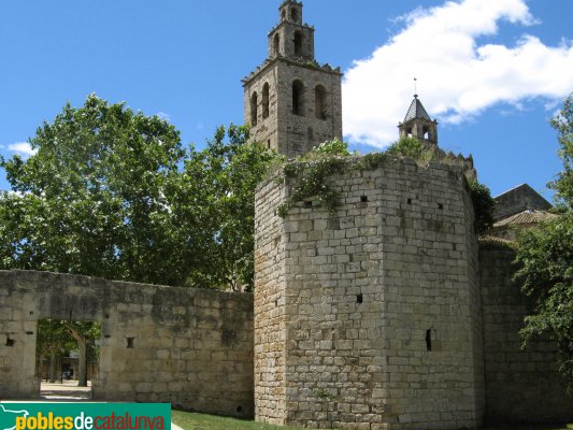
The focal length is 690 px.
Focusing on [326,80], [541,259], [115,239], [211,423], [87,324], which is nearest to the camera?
[211,423]

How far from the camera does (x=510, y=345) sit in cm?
1596

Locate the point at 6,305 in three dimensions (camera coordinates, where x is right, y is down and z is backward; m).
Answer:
(-5.43, 1.76, -13.51)

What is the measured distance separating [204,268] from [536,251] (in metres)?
12.2

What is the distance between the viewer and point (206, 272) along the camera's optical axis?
24364 millimetres

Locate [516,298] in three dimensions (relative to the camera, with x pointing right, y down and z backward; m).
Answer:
(5.44, 1.97, -16.23)

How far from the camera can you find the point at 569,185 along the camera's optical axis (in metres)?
15.4

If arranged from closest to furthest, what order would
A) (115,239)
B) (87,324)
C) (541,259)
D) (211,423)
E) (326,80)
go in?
(211,423)
(541,259)
(115,239)
(87,324)
(326,80)

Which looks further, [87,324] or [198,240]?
[87,324]

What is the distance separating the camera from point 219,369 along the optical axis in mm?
15724

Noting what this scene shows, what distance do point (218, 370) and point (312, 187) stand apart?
482 cm

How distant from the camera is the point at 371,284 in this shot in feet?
43.8

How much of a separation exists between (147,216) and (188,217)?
144cm

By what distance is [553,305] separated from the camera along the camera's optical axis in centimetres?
1472

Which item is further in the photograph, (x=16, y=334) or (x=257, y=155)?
(x=257, y=155)

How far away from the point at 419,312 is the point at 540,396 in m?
4.59

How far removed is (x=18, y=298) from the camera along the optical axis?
13.6 meters

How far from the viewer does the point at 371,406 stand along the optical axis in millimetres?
12871

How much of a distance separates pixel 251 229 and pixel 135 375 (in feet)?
31.8

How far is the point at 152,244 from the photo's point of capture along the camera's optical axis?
23342 mm

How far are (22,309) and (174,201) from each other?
10571 millimetres

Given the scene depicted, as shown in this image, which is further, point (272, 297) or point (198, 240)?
point (198, 240)

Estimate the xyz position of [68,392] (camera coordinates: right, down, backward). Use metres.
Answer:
(-5.75, 4.69, -18.31)
